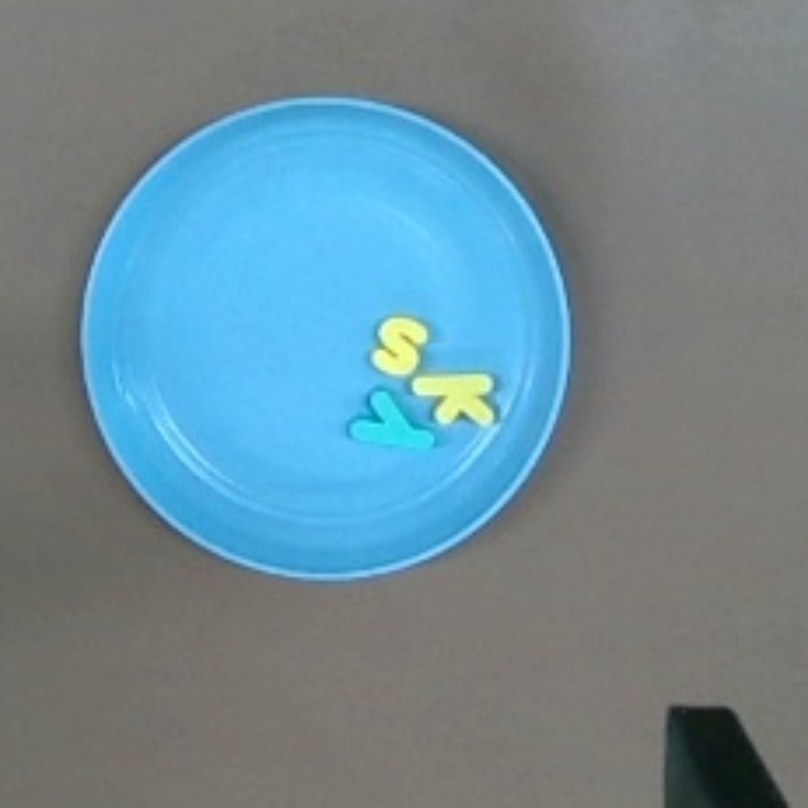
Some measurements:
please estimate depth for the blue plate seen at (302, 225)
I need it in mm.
562 mm
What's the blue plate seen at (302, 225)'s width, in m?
0.196 m
